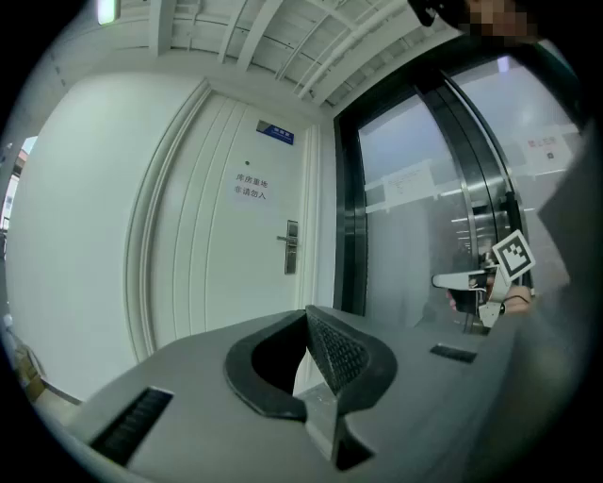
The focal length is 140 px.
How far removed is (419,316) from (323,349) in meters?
0.921

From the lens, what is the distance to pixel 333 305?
3.292ft

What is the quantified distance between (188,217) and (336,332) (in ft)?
2.592

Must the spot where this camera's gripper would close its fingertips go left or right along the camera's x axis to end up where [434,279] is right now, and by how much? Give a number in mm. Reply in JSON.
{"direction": "right", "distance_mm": 707}

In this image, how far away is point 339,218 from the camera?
3.635 feet

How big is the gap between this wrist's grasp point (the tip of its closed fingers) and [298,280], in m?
0.801

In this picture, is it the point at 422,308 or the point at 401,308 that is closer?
the point at 422,308

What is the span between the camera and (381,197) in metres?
0.961

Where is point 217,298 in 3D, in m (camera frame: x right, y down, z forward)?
(-0.436, 0.292, 0.620)

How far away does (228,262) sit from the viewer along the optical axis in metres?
0.675

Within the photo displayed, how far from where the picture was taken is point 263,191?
32.39 inches

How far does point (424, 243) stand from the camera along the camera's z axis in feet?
2.225

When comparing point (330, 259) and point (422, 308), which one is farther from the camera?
point (330, 259)

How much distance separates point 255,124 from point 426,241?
134.1 cm

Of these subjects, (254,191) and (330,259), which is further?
(330,259)

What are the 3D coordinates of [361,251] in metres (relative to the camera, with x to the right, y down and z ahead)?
(0.439, 0.084, 1.044)

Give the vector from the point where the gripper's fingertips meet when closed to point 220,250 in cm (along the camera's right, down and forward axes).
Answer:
(-42.9, -0.3, 54.9)

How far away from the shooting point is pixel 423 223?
69.3 centimetres

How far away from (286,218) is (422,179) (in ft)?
2.975

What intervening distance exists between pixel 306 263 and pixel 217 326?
625 millimetres

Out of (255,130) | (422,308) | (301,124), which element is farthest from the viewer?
(301,124)

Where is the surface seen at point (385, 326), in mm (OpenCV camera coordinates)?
(51, 54, 73)

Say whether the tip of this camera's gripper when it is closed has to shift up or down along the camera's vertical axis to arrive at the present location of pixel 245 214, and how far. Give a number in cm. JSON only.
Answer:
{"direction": "up", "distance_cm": 19.7}

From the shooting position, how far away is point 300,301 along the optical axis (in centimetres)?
85.0

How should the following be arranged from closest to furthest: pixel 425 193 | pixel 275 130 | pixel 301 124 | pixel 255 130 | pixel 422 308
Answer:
1. pixel 422 308
2. pixel 425 193
3. pixel 255 130
4. pixel 275 130
5. pixel 301 124

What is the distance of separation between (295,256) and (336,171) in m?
0.865

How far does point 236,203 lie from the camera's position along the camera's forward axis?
0.723 metres
